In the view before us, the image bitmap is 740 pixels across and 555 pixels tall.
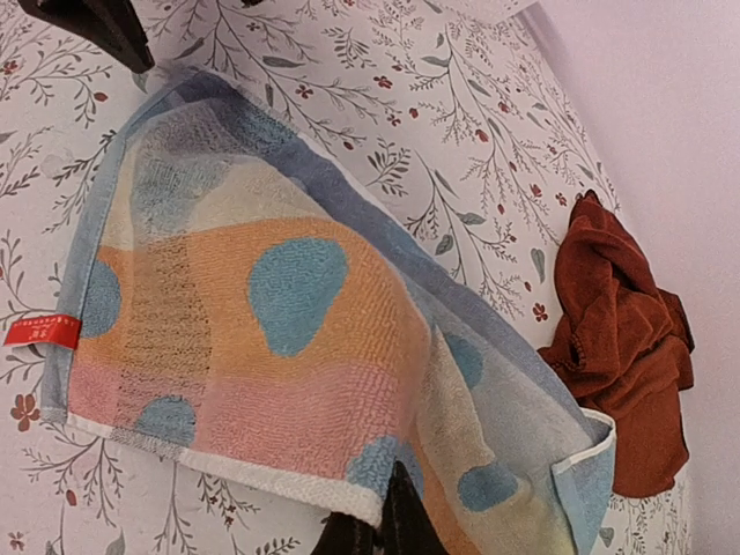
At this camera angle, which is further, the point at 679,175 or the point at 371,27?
the point at 679,175

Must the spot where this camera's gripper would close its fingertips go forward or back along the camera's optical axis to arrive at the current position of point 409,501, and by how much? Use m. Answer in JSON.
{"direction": "back", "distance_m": 0.022}

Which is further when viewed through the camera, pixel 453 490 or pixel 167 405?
pixel 453 490

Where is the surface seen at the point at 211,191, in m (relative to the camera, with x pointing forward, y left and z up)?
(0.185, 0.081, 0.042)

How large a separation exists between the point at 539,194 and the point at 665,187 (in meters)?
0.213

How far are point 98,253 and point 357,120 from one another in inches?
8.04

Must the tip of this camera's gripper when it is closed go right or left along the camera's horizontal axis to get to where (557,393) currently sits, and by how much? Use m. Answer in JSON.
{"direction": "right", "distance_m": 0.116}

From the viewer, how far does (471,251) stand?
0.940ft

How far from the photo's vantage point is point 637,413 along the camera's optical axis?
0.298 m

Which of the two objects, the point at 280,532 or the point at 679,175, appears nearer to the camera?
the point at 280,532

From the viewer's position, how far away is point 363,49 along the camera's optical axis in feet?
1.061

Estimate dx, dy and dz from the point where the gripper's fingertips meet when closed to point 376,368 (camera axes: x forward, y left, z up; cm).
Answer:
(1.0, 0.0, 2.7)

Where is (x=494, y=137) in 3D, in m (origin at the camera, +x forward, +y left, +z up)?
(0.354, -0.118, 0.133)

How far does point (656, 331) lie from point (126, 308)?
0.421 meters

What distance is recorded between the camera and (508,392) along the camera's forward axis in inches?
9.04

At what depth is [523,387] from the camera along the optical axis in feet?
0.742

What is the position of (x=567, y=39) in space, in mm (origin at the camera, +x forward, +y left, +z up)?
(483, -301, 363)

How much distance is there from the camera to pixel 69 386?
14.8 cm

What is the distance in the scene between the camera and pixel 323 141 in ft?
0.868

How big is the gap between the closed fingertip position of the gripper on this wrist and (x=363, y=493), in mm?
19

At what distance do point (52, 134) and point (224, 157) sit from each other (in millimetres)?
124

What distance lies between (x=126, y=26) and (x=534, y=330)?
12.48 inches

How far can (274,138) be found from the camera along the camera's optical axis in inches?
9.48

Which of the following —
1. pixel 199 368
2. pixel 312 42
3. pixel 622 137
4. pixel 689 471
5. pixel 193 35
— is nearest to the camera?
pixel 199 368

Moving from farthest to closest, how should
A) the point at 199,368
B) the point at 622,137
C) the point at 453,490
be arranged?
the point at 622,137, the point at 453,490, the point at 199,368

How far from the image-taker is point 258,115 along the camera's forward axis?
0.244 m

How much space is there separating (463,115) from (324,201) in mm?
188
